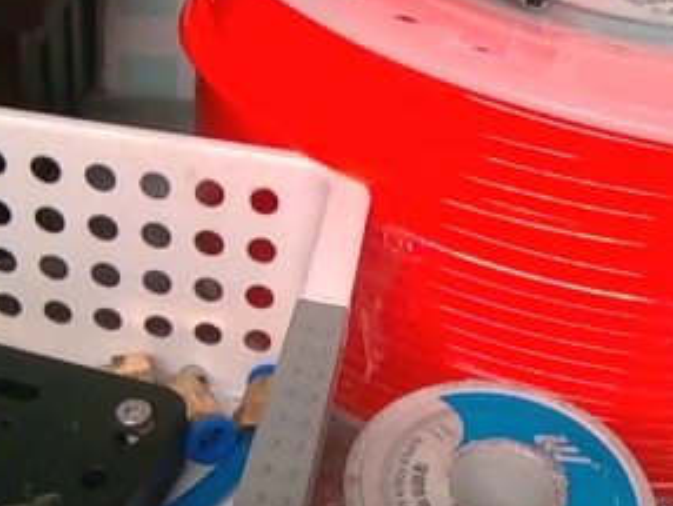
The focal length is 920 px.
Question: Quick check: how far is point (170, 420) from point (422, 394) in millimeters? Just the number.
Answer: 70

Question: Compute the depth of point (422, 394) in camera coordinates. Measure in millimeters. Just the number.
Answer: 206

Question: Estimate depth: point (645, 137). Measure in millimeters. Just the number.
Answer: 200

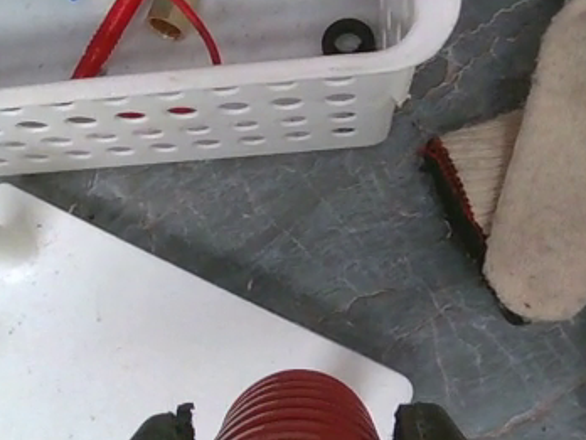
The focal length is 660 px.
Question: Quick check: how far is point (502, 59) from point (150, 407) in millimeters? Just the number.
Answer: 168

Question: Compute the depth of point (502, 59) in camera coordinates. Measure in millimeters. Just the number.
Answer: 233

Question: Estimate depth: point (192, 110). Measure in millimeters. Just the number.
Answer: 185

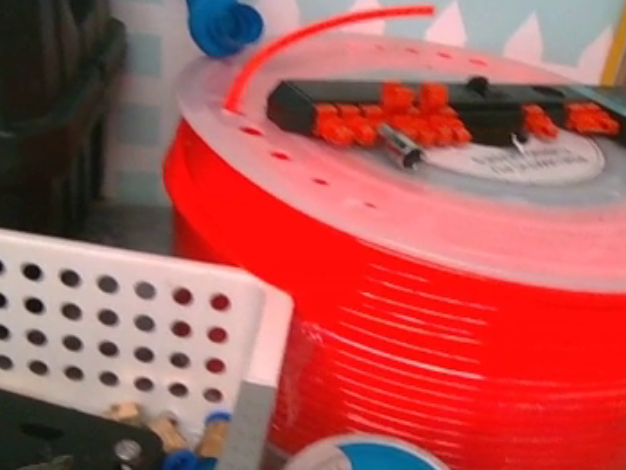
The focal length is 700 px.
Question: Quick check: how far is point (207, 18) from point (546, 370) in millimeters? Just the number.
Answer: 250

Question: Compute the depth of point (524, 275) in camera coordinates. Measure in millimeters. Just the number.
Answer: 233

Question: Estimate depth: point (546, 370). Measure in millimeters. Just the number.
Answer: 253

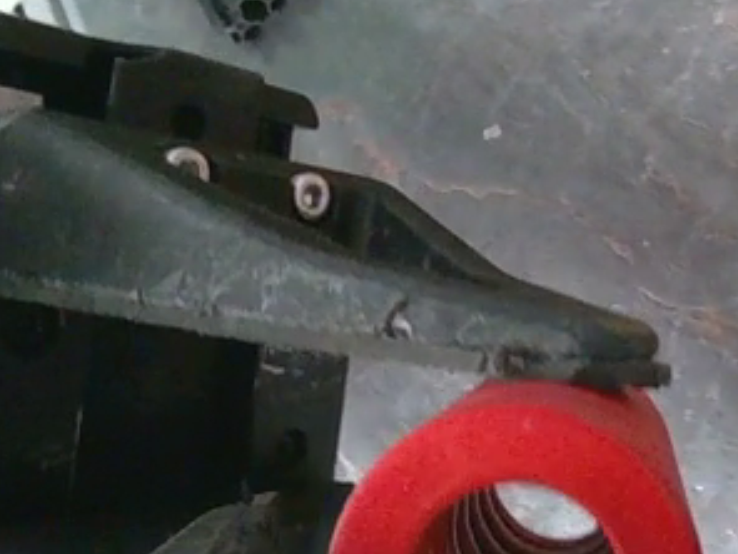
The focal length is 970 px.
Question: Quick check: how far is point (430, 447) from point (225, 245) in millimeters? Just the number.
Answer: 38

Question: Compute the depth of point (225, 245) in camera coordinates. Measure in millimeters. Just the number.
Answer: 103

Question: Estimate depth: point (544, 470). Measure in millimeters. Just the number.
Answer: 73

